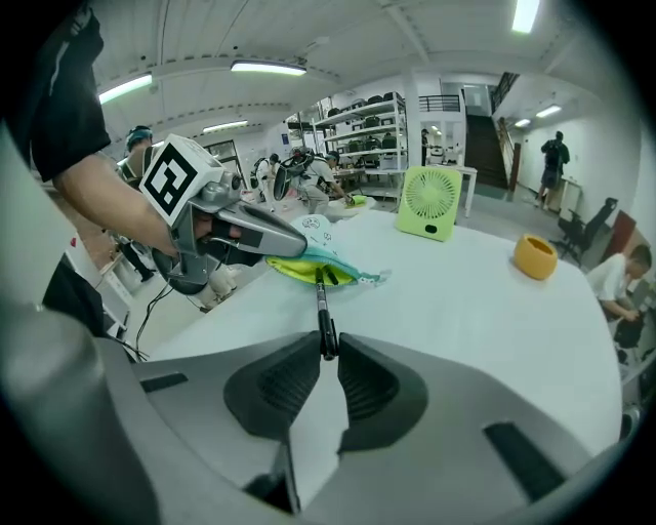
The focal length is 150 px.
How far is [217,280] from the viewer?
4.096 feet

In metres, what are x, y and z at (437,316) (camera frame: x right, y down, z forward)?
(0.139, 0.073, 0.174)

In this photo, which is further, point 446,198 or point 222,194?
point 446,198

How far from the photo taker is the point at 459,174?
0.253 meters

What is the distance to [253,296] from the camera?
0.259 metres

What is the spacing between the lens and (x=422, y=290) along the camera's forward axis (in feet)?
0.697

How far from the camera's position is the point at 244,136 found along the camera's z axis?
168.22 inches

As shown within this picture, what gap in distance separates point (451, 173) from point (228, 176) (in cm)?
41.1

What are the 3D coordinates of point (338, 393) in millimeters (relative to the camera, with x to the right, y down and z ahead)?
(8, 132, 126)

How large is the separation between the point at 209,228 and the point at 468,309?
340 mm

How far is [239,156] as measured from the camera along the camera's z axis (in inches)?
176.24

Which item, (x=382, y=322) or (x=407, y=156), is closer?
(x=382, y=322)

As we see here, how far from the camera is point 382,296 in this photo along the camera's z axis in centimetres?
21.8

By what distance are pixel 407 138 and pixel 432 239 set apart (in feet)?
10.541

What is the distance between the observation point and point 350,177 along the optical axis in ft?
9.159

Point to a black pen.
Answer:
(325,318)

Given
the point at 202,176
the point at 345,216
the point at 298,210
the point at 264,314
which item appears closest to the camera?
the point at 202,176

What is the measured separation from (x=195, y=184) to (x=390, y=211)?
267.8cm
